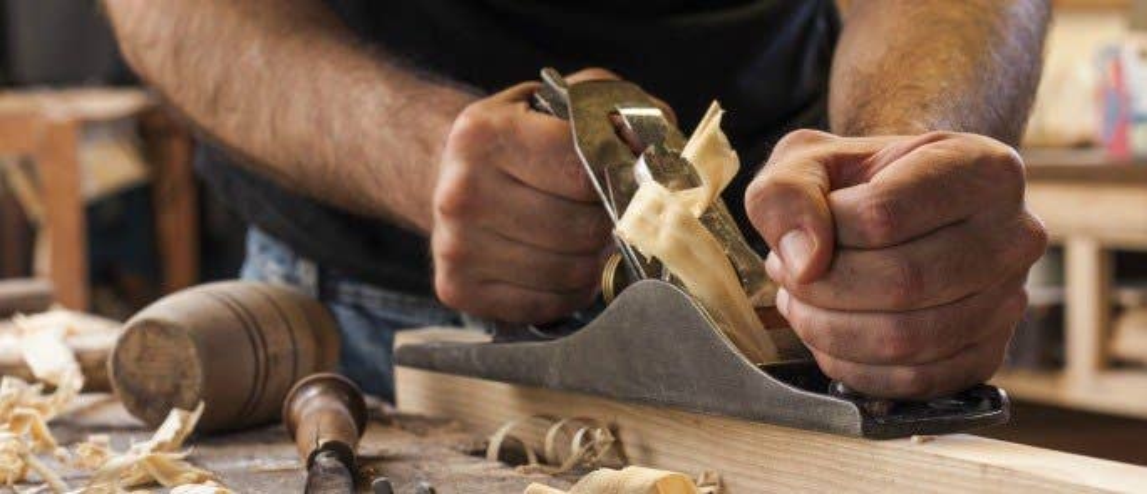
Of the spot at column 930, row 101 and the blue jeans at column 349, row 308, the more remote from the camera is the blue jeans at column 349, row 308.
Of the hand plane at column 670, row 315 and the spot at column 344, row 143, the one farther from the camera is the spot at column 344, row 143.
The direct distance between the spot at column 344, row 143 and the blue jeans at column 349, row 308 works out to fifteen centimetres.
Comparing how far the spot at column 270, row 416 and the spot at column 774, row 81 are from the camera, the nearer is the spot at column 270, row 416.
